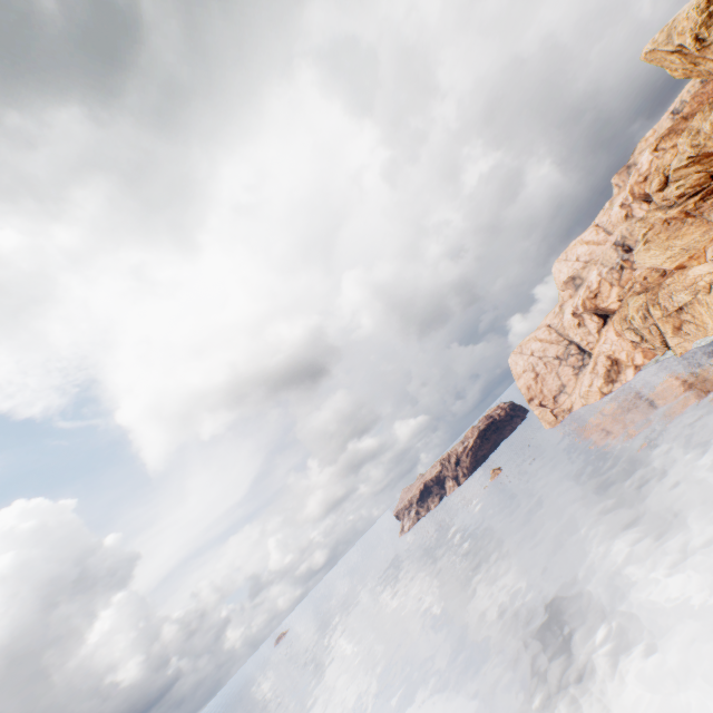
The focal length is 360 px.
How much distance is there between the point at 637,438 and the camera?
69.2 metres

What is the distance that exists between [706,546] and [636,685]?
16.3m

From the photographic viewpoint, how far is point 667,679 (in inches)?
1215

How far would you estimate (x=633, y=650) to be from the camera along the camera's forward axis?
116ft

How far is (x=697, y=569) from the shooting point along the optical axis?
3675cm

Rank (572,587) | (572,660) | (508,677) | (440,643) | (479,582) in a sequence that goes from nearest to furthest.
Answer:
(572,660) → (508,677) → (572,587) → (440,643) → (479,582)

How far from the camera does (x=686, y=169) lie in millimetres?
71312

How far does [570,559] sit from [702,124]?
7953cm

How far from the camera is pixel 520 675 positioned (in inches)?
1773

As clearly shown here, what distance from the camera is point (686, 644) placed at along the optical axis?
31844 mm

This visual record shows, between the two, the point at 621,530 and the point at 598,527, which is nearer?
the point at 621,530

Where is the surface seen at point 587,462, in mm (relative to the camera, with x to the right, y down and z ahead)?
(51146, 23539, 78875)

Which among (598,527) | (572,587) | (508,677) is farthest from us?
(598,527)

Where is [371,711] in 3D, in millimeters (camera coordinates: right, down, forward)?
(2919, 68863, 69188)

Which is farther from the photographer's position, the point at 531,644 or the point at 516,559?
the point at 516,559

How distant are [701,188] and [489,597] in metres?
91.8

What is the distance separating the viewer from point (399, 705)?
6262cm

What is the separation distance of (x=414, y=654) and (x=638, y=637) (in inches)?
2058

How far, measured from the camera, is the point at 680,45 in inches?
1901

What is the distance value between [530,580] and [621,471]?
1002 inches

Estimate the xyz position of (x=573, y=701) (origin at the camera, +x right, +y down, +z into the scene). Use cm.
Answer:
(2215, 3524, 3644)

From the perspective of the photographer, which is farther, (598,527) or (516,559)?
(516,559)

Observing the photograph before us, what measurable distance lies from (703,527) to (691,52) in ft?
200
